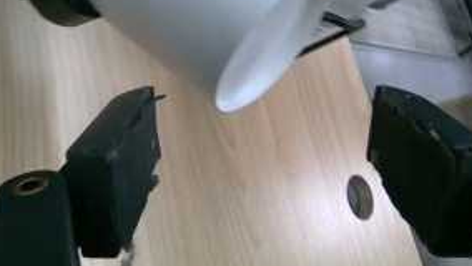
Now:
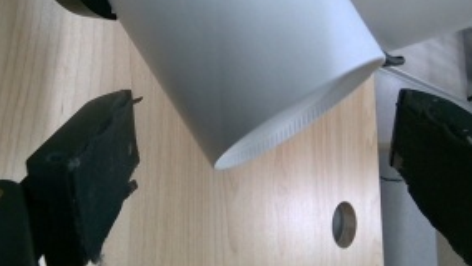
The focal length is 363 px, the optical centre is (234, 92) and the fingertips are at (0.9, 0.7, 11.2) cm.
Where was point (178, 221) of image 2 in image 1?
[195, 227]
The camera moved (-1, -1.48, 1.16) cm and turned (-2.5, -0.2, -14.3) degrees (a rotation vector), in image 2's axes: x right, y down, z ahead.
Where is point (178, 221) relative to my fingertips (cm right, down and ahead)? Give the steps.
Same point in image 1: (195, 227)
Lens distortion: small
Corrected for the turn = (195, 227) rotated by (2.5, 0.2, 14.3) degrees = (167, 196)
Parallax in y = 196 - 221 = -25 px
Pixels from centre = 196 - 92 = 104 px
Depth = (focal length * move down - pixels from centre * move ahead) / parallax = (363 * (-1.48) - 104 * 1.16) / (-25) = (-537.24 - 120.64) / (-25) = -657.88 / (-25) = 26.3 cm
Right of the camera = (x - centre x) * depth / focal length = (178 - 234) * 26.3 / 363 = -4.1 cm
Down from the camera = (y - centre y) * depth / focal length = (221 - 92) * 26.3 / 363 = 9.3 cm
Offset = (right, down, depth) - fingertips = (-4.1, 9.3, 26.3) - (0.9, 0.7, 11.2) = (-5.0, 8.6, 15.1) cm
Would the fingertips close on that exact spot? no
